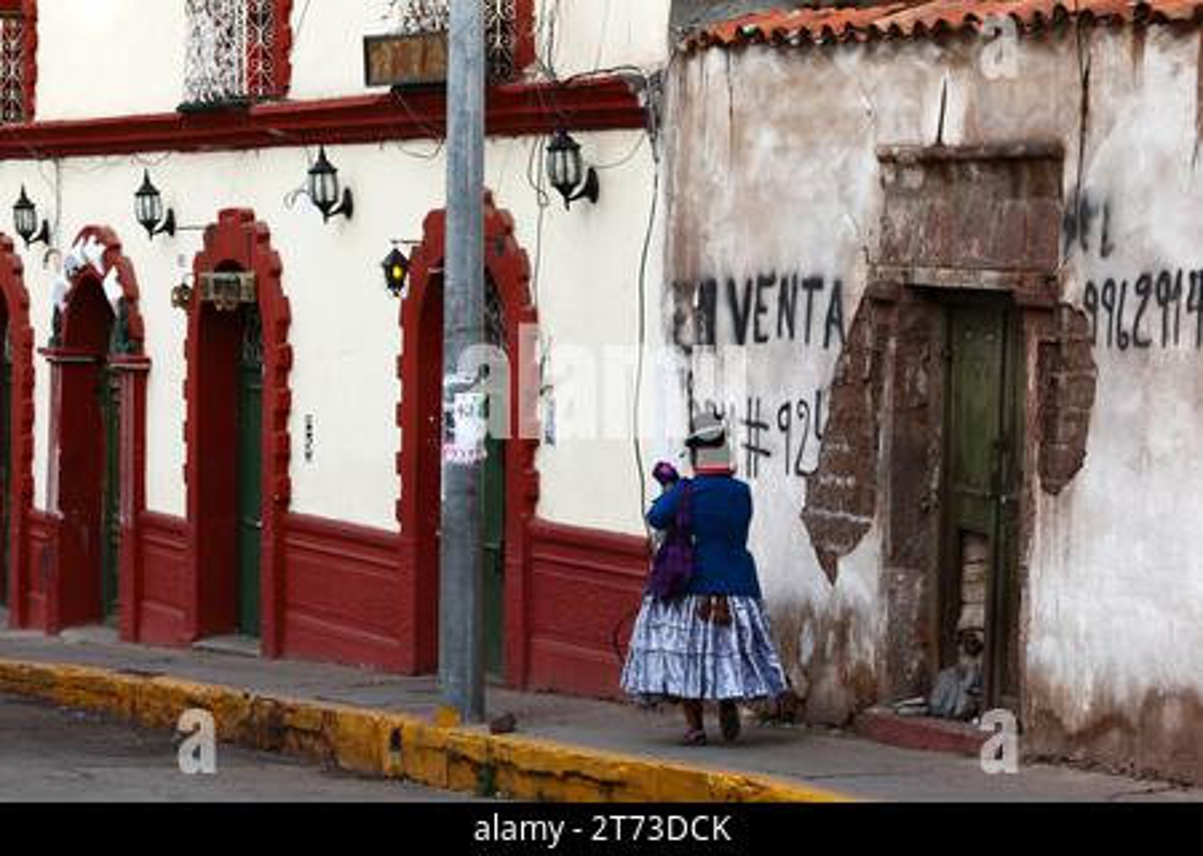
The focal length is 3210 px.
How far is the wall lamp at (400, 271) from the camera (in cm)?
2014.8
